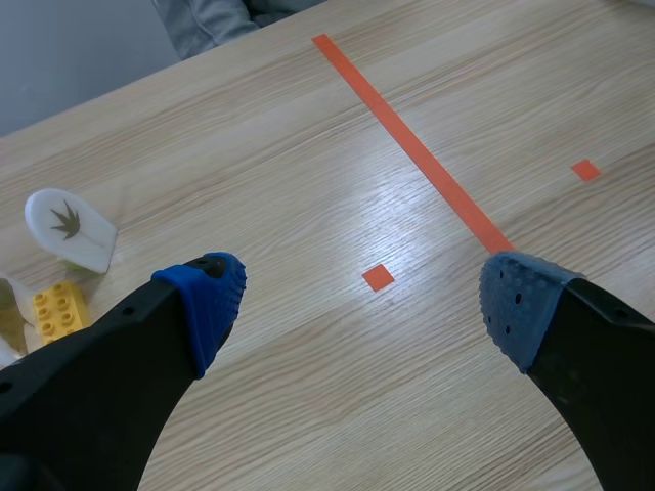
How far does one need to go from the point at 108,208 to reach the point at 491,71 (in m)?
0.44

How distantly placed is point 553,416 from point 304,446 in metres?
0.17

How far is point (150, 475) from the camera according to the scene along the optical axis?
11.37 inches

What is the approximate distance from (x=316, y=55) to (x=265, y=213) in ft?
0.77

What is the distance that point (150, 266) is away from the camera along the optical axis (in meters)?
0.38

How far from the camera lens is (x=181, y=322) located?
0.315 feet

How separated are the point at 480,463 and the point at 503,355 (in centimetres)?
7.7

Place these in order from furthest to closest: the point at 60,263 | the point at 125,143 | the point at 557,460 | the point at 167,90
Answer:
the point at 167,90 > the point at 125,143 > the point at 60,263 > the point at 557,460

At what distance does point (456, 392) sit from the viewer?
28.9 centimetres

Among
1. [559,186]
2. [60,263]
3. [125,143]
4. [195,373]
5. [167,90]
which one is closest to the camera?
[195,373]

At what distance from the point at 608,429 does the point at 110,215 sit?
0.44 m

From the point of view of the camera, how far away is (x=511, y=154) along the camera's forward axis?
15.08 inches

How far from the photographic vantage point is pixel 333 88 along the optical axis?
458mm

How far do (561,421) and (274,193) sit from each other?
302 millimetres

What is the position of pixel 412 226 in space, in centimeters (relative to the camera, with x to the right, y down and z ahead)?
(7.3, -2.4, 35.9)

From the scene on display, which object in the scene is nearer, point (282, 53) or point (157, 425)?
point (157, 425)

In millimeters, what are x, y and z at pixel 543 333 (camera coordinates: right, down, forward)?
(51, 19, 95)

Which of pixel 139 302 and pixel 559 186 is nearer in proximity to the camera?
pixel 139 302

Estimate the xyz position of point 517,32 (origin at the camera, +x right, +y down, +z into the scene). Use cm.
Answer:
(21.9, -26.0, 46.5)

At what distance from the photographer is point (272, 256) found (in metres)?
0.36

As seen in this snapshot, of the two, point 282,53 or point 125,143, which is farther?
point 282,53

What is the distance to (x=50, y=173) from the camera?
45.2 centimetres

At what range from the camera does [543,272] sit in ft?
0.30
